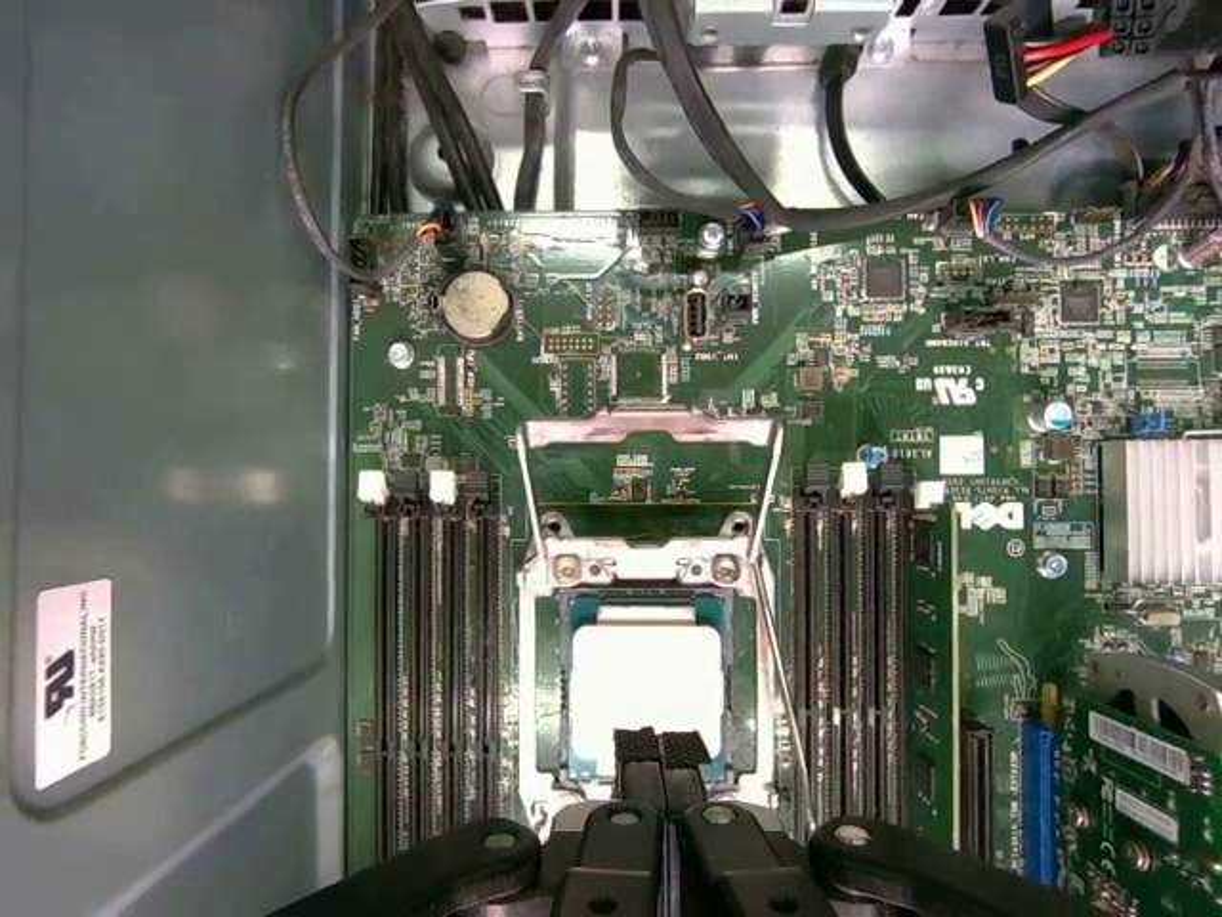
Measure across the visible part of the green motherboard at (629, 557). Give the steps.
Actual size ≈ 22.6 cm
Opposite edges: (350, 551), (1106, 568)
Size in the image = √((1106 - 350)² + (568 - 551)²) = 756 px
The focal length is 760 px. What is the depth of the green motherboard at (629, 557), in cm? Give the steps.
Distance = focal length · actual size / size in the image = 760 · 22.6 / 756 = 22.7 cm
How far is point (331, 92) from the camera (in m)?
0.22
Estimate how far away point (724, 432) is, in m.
0.23
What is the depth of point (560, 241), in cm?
22.9
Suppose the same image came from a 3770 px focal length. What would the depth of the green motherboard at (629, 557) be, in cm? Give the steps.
Distance = focal length · actual size / size in the image = 3770 · 22.6 / 756 = 112.7 cm
